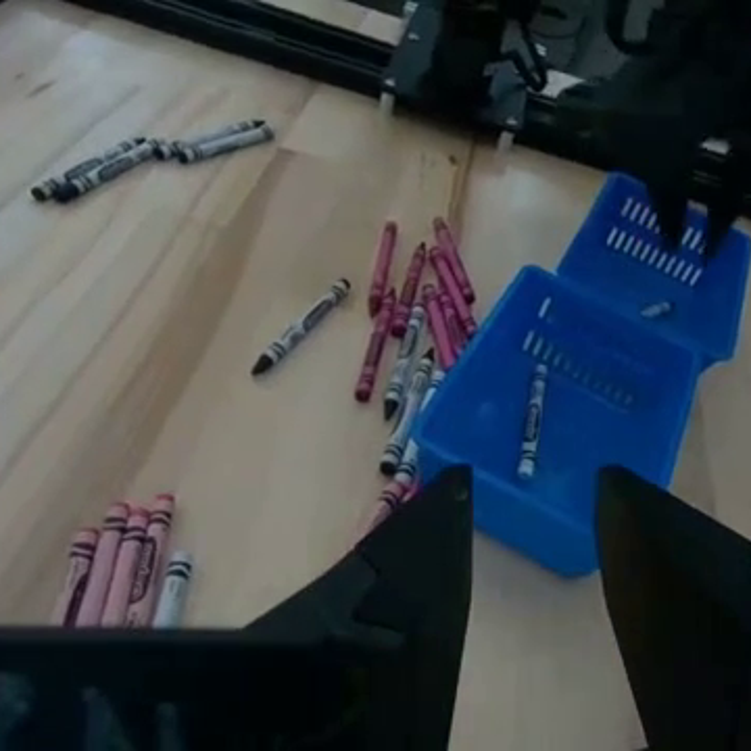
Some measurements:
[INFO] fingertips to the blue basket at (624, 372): 306 mm
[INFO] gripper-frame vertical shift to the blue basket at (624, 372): 77 mm down
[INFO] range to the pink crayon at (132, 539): 279 mm
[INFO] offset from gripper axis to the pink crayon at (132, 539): 154 mm left, then 101 mm down
